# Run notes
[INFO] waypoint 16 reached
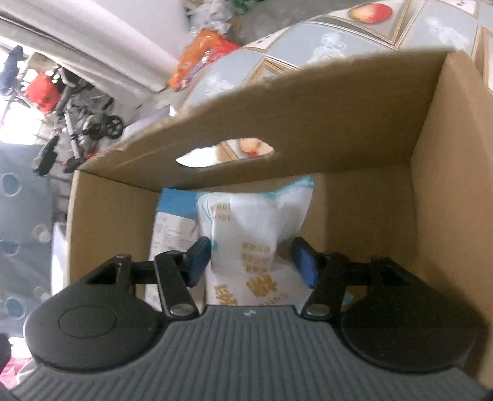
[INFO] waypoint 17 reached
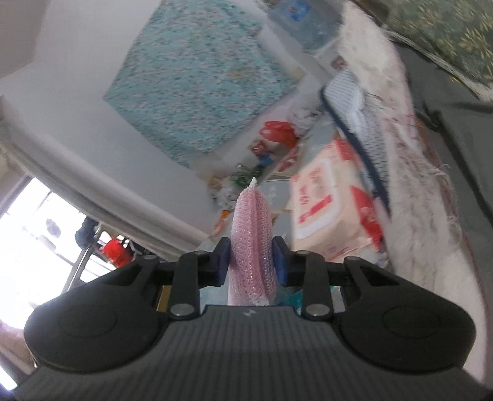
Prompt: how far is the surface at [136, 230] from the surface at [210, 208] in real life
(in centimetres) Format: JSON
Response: {"result_cm": 69.0}

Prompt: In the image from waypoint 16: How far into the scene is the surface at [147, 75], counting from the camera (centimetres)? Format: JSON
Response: {"result_cm": 117.2}

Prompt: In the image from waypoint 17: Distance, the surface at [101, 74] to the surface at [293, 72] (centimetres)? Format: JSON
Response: {"result_cm": 163.7}

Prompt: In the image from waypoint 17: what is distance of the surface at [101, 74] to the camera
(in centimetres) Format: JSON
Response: {"result_cm": 155.1}

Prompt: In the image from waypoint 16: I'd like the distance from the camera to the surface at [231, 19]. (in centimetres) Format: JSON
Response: {"result_cm": 114.0}

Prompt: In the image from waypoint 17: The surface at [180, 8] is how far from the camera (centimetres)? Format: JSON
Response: {"result_cm": 123.8}

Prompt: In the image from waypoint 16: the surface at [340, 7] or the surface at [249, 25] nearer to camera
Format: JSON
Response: {"result": "surface at [340, 7]"}

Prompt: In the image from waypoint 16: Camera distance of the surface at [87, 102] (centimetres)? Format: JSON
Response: {"result_cm": 124.7}

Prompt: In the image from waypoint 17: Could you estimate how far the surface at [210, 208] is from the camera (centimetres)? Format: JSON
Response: {"result_cm": 203.7}

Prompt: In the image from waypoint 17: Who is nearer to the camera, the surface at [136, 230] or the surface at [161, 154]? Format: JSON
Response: {"result": "surface at [136, 230]"}

